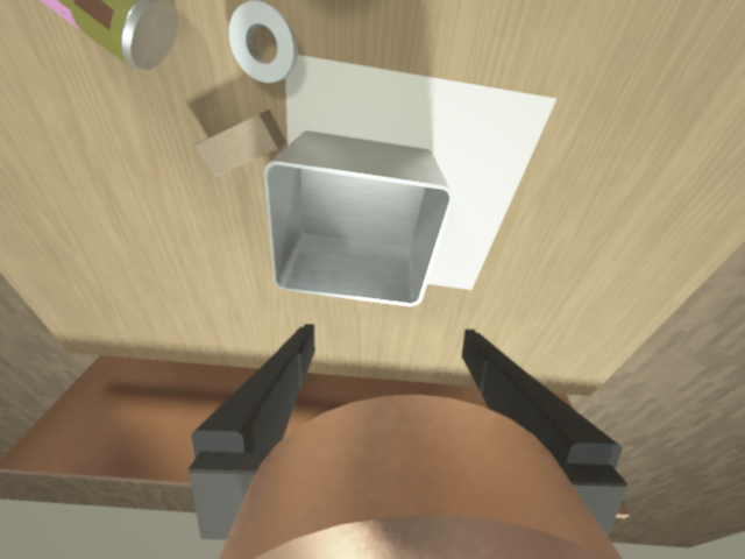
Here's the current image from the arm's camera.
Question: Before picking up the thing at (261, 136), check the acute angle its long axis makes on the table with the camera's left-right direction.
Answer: 21°.

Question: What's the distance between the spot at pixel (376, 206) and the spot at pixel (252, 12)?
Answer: 23.6 cm.

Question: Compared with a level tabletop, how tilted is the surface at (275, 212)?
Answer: 89°.

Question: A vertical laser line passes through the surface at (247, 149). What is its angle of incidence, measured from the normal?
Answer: 0°.

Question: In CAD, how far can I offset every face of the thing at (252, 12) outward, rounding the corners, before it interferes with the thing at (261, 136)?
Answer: 2.8 cm.

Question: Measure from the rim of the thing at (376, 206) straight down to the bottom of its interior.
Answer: 13.0 cm.

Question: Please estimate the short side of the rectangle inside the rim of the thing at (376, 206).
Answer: 14.1 cm.

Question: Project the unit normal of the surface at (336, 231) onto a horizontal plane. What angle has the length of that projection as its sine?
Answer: 1°.

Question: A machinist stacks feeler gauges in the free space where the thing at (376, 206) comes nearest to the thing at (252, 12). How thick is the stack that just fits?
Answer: 5.5 cm.

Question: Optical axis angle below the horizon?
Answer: 52°.

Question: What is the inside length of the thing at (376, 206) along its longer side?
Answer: 16.7 cm.

